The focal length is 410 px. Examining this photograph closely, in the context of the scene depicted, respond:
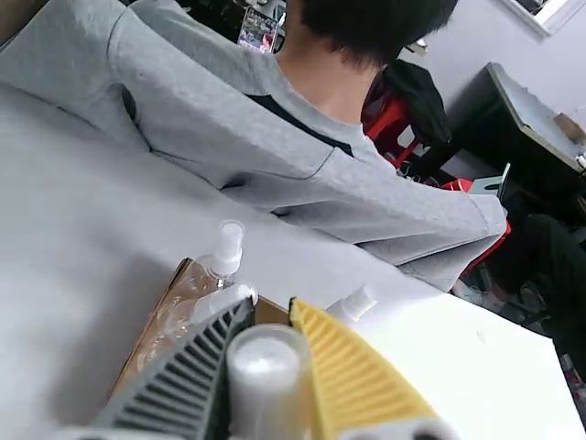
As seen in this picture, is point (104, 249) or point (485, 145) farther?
point (485, 145)

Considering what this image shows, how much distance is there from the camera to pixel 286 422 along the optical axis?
9.6 centimetres

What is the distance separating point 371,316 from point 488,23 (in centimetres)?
210.2

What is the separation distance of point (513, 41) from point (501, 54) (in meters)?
0.078

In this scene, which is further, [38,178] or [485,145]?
[485,145]

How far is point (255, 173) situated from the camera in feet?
1.261

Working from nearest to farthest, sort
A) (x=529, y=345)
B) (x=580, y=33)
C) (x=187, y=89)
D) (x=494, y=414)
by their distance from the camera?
(x=187, y=89), (x=494, y=414), (x=529, y=345), (x=580, y=33)

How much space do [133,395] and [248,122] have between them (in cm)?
26.9

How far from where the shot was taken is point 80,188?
0.420m

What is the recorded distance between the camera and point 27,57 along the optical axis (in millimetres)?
347

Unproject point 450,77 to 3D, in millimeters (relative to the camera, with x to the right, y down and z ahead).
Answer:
(861, -789, 2286)

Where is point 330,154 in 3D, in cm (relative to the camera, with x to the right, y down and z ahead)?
(3.0, -5.7, 35.4)

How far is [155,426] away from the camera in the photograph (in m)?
0.079

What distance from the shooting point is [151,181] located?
47.5 centimetres

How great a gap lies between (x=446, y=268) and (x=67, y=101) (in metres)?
0.485

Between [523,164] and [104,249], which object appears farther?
[523,164]

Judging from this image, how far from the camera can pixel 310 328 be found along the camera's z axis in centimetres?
11.3

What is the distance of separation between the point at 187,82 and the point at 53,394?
0.253 meters

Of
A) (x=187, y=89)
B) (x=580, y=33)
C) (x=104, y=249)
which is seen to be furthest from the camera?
(x=580, y=33)

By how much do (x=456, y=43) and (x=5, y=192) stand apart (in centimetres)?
228.8

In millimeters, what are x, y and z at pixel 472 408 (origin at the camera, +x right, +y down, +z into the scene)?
(230, 241, 535)

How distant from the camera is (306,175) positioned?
34.4 centimetres

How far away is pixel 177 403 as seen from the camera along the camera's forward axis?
8.4 centimetres
